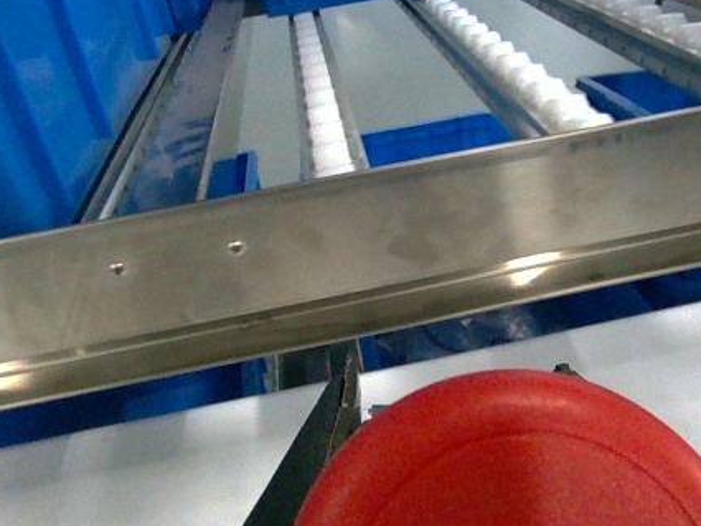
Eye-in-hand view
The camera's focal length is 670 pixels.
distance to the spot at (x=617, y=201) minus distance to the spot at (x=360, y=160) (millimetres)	-101
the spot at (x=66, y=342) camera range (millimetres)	333
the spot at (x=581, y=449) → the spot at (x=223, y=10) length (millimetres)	723
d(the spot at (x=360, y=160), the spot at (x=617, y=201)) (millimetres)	167
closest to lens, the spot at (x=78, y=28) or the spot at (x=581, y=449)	spot at (x=581, y=449)
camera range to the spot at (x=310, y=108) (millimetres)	495
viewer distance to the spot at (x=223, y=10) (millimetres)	710
